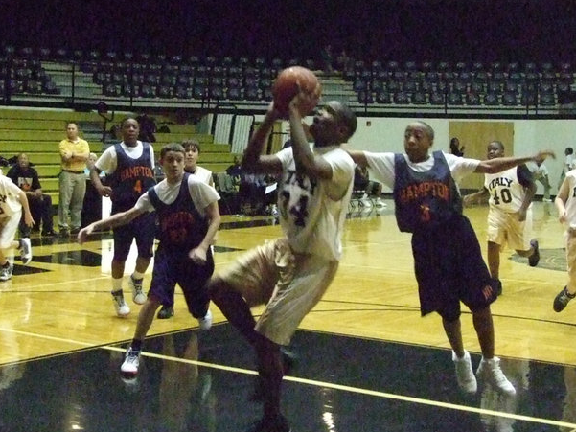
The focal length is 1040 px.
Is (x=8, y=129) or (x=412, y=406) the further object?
(x=8, y=129)

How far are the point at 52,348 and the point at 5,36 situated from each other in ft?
57.7

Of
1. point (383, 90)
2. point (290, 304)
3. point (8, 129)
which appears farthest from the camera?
point (383, 90)

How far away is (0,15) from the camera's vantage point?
918 inches

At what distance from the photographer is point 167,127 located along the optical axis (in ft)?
71.8

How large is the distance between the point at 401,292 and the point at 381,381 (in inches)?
162

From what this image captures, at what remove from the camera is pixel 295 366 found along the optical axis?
659 cm

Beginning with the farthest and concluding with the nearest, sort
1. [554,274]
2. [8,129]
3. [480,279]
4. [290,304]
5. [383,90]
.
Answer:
[383,90] → [8,129] → [554,274] → [480,279] → [290,304]

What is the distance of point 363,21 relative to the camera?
92.4ft

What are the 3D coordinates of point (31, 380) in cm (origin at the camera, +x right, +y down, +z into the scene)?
(-156, 100, 622)

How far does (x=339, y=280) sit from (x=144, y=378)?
519 cm

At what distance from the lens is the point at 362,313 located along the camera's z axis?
9.17m

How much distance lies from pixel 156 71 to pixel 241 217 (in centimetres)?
617

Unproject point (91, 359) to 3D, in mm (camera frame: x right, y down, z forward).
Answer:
(-1312, 961, 6883)

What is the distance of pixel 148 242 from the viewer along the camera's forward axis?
8.66 m

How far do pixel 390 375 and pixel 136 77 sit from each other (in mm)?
18207

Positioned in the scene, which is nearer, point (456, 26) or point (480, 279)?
point (480, 279)

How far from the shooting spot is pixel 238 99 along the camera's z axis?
24.4 meters

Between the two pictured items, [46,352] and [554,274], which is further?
[554,274]

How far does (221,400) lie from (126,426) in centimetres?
77

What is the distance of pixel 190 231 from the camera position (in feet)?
22.9

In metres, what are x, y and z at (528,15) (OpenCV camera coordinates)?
(6.48, -5.43, 28.49)

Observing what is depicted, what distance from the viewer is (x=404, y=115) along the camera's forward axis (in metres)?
26.4
